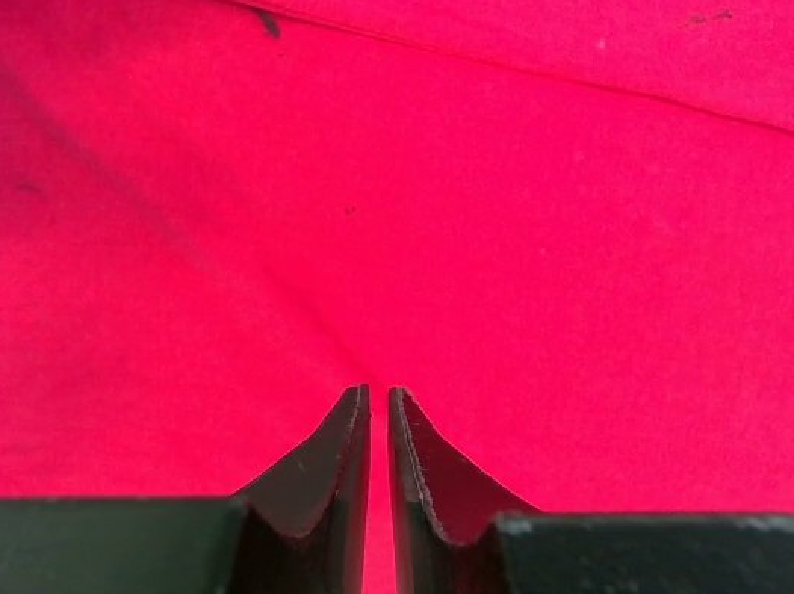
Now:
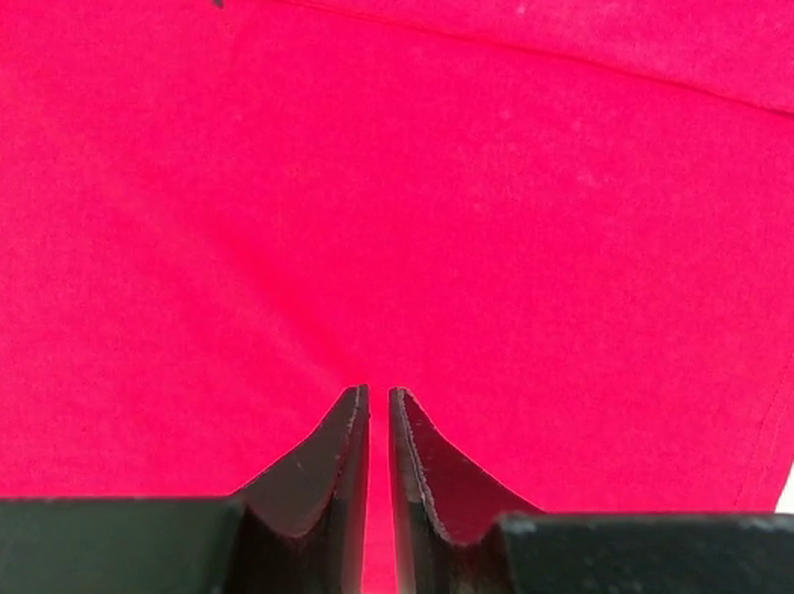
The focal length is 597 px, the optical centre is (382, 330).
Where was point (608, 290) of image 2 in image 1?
[680, 342]
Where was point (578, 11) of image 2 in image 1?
[663, 46]
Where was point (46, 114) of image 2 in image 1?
[92, 146]
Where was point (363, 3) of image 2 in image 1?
[430, 35]
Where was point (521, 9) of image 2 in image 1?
[601, 44]
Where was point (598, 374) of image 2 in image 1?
[664, 427]
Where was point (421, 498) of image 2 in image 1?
on the gripper
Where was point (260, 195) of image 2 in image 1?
[314, 235]
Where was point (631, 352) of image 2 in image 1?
[701, 407]
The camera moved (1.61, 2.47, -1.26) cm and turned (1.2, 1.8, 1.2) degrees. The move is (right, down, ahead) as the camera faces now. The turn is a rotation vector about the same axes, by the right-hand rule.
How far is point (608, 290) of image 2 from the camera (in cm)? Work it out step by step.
In image 1: (680, 342)
Lens distortion: small
Corrected for the turn = (680, 342) rotated by (-1.2, -1.8, -1.2) degrees = (657, 348)
Parallax in y = 348 − 290 = 58 px
Pixels from centre = 348 − 330 = 18 px
Depth = (focal length × move down − pixels from centre × move ahead) ÷ parallax = (597 × 2.47 − 18 × (-1.26)) ÷ 58 = (1474.59 − (-22.68)) ÷ 58 = 1497.27 ÷ 58 = 25.8 cm
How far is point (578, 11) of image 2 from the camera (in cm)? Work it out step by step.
In image 1: (663, 46)
Lens distortion: small
Corrected for the turn = (663, 46) rotated by (-1.2, -1.8, -1.2) degrees = (632, 60)
Parallax in x = 632 − 578 = 54 px
Pixels from centre = 632 − 382 = 250 px
Depth = (focal length × move right − pixels from centre × move ahead) ÷ parallax = (597 × 1.61 − 250 × (-1.26)) ÷ 54 = (961.17 − (-315)) ÷ 54 = 1276.17 ÷ 54 = 23.6 cm
